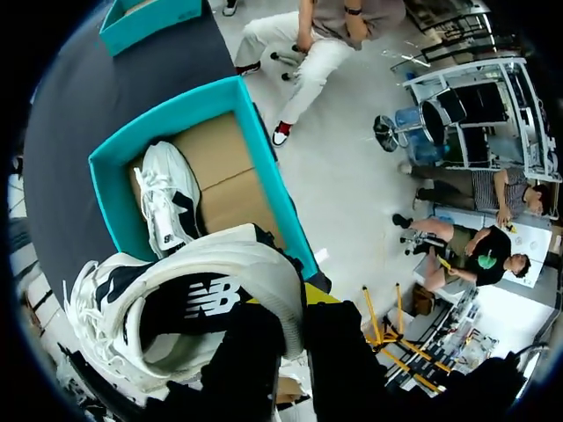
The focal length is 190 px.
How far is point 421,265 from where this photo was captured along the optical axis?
6.602 ft

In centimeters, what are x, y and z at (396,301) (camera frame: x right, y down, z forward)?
(133.8, 113.5, 200.2)

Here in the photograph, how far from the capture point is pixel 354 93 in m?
1.327

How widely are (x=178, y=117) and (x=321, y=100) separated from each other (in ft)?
4.210

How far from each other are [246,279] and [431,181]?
2.667 m

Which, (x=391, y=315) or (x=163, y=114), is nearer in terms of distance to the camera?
(x=163, y=114)

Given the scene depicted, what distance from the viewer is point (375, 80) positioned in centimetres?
139.1

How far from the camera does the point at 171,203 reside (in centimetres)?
25.2

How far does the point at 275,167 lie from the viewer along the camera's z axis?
272 millimetres

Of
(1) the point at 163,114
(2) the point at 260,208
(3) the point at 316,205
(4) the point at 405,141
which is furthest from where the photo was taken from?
(4) the point at 405,141

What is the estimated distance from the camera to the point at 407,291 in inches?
81.07

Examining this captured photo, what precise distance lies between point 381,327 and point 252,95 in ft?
9.348

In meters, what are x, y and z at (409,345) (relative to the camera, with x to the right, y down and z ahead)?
(1.235, 1.403, 1.345)

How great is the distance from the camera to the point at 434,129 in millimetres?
1026

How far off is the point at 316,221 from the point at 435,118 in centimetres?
135.6

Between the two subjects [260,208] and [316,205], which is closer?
[260,208]

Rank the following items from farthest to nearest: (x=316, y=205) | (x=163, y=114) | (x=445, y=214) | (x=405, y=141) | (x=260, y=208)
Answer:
(x=445, y=214)
(x=405, y=141)
(x=316, y=205)
(x=260, y=208)
(x=163, y=114)

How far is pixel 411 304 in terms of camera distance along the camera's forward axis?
218.0cm

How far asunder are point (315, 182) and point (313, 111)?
1.801 feet

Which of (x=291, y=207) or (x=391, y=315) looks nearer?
(x=291, y=207)

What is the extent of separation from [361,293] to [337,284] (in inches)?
15.24

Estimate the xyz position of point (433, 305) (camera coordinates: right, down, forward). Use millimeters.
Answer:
(2013, 1301, 1908)

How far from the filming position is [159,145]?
0.257 m
